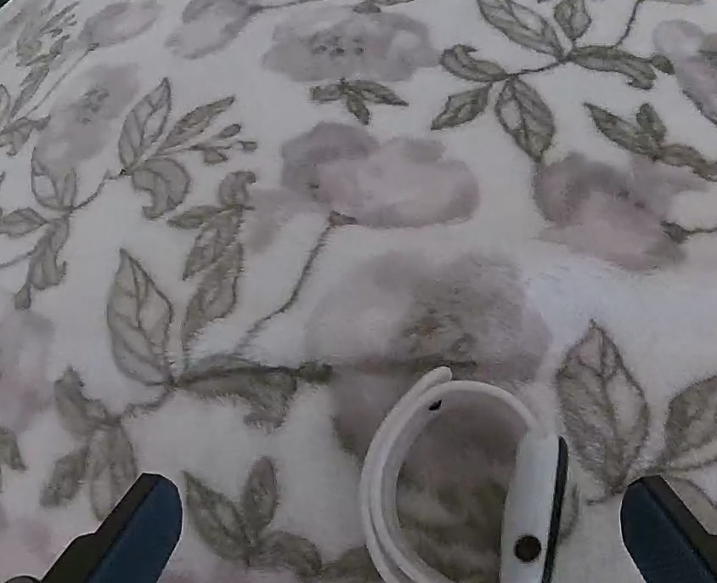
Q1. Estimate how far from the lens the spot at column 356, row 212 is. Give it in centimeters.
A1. 16.9cm

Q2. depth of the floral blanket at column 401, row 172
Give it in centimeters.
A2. 17.4cm

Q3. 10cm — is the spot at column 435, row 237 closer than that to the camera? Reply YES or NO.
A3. NO

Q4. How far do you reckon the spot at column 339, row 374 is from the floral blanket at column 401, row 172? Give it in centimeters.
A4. 7.2cm

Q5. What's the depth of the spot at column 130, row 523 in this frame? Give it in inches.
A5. 3.4in

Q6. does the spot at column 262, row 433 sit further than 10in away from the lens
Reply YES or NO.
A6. NO

